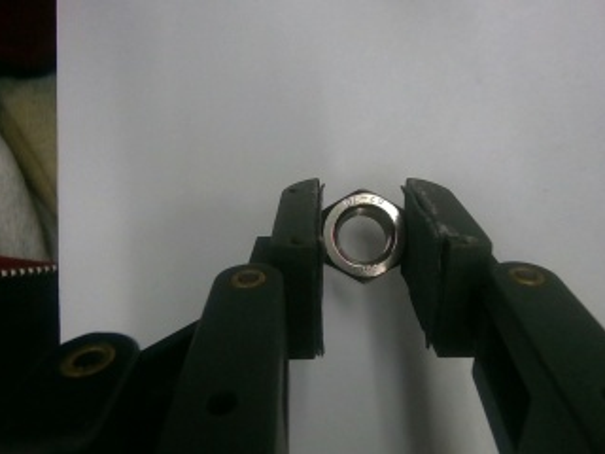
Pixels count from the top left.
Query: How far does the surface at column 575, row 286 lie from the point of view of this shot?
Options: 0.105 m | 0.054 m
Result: 0.105 m
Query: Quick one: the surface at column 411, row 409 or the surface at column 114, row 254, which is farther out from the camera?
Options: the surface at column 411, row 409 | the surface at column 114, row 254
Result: the surface at column 114, row 254
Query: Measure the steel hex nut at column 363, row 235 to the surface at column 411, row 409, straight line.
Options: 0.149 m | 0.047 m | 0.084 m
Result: 0.047 m
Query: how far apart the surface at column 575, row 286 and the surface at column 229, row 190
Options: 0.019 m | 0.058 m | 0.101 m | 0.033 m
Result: 0.101 m
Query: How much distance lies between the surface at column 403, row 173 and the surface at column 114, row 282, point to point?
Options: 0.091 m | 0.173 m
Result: 0.091 m
